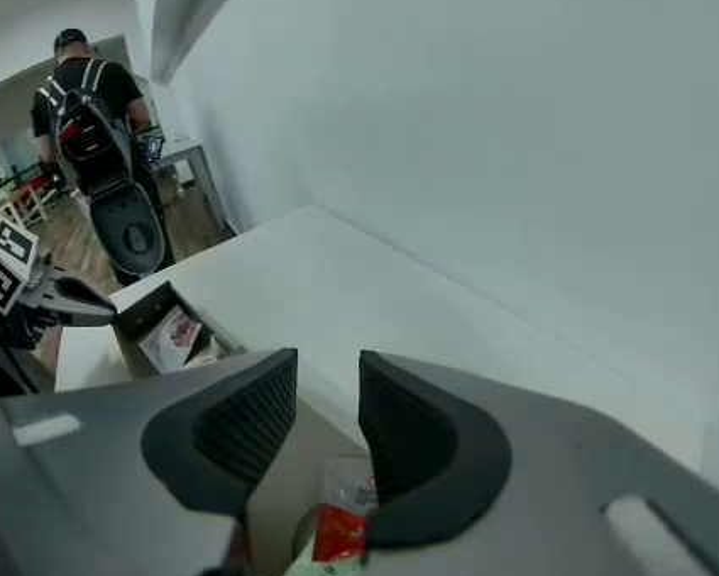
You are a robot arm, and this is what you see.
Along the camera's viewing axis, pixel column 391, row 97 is 28 cm out.
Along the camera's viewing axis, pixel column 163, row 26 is 60 cm out.
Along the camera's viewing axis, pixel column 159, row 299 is 33 cm out.
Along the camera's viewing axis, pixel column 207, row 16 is 48 cm out.
